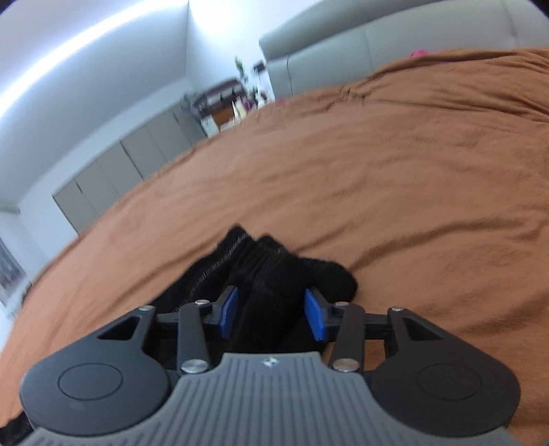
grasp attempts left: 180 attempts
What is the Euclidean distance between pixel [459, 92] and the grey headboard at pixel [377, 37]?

2.5 feet

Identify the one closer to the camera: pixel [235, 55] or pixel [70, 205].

pixel [235, 55]

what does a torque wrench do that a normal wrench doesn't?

It lets you tighten a fastener to a specific torque.

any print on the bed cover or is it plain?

plain, with some wrinkles

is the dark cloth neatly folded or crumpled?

It's crumpled up in a loose heap.

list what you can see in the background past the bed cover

There's a grey padded headboard, some bottle-like items, grey panels that look like cabinet doors, and a bright strip of light up top.

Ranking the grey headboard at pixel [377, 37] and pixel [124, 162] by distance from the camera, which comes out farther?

pixel [124, 162]

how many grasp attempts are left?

There are 180 attempts left.

